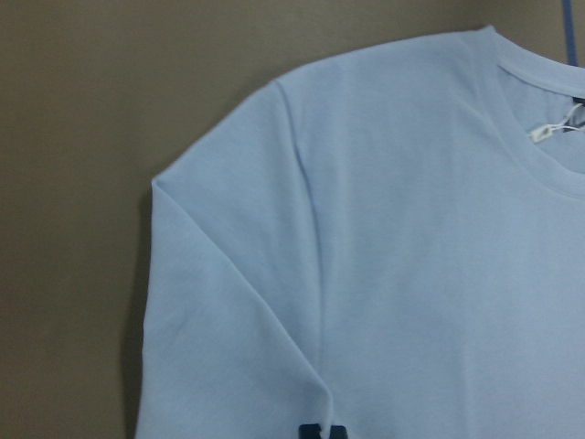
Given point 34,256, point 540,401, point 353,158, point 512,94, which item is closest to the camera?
point 34,256

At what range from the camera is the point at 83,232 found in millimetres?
191

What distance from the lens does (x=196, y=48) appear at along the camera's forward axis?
0.22 m

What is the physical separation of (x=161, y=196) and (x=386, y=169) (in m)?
0.13

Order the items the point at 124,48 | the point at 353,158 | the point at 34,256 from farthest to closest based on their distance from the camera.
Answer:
the point at 353,158
the point at 124,48
the point at 34,256

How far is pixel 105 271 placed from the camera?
0.19 m

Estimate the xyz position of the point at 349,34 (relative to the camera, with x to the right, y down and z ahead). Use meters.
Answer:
(0.033, -0.111, 0.251)

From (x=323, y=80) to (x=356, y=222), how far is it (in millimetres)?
83

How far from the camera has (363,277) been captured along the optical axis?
0.774 feet

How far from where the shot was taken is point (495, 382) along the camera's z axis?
0.844 feet

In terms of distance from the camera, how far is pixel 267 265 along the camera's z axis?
218 mm

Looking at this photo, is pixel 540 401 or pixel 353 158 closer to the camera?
pixel 353 158

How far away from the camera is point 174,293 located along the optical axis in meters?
0.20

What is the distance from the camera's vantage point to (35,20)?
0.19 m

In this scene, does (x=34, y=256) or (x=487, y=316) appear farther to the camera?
(x=487, y=316)

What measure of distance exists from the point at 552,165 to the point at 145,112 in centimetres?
26.7

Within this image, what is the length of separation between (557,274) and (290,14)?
23.9cm

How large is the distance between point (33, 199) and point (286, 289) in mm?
124

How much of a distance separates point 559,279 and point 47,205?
30.7 cm

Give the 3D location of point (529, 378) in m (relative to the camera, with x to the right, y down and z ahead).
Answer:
(0.149, 0.098, 0.267)

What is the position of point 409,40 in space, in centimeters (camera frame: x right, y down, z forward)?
(7.3, -11.3, 26.5)

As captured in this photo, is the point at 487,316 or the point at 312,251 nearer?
the point at 312,251

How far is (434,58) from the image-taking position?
27.0 cm
